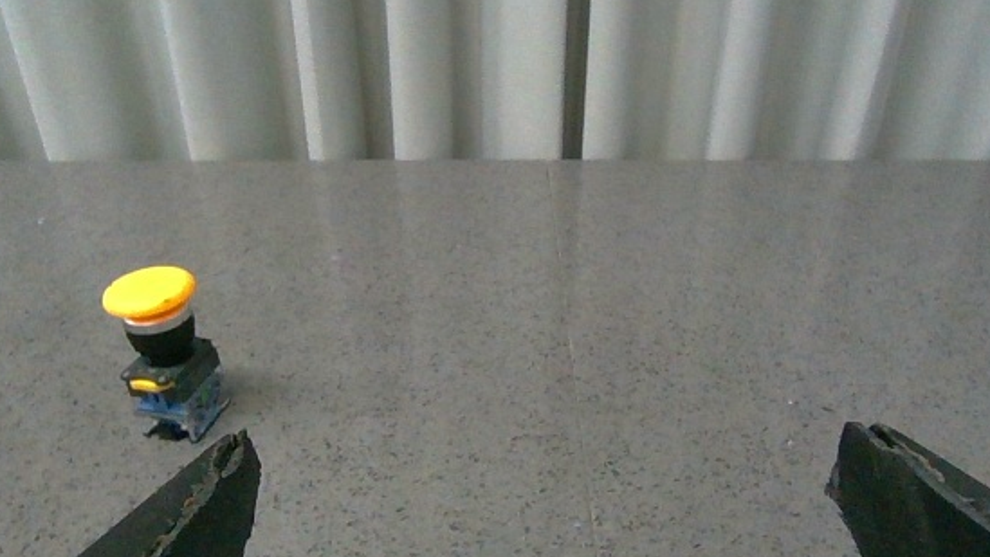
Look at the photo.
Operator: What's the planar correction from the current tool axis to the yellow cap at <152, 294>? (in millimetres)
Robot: To center the yellow cap at <152, 294> on the tool axis, the gripper moves 145 millimetres to the left and 87 millimetres down.
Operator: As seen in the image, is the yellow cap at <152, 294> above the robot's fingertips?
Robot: Yes.
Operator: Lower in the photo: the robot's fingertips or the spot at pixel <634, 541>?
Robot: In the photo, the spot at pixel <634, 541> appears lower than the robot's fingertips.
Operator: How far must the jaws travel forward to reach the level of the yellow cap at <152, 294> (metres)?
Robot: The forward distance from the fingertips along the gripper's pointing direction to the yellow cap at <152, 294> is 0.190 metres.
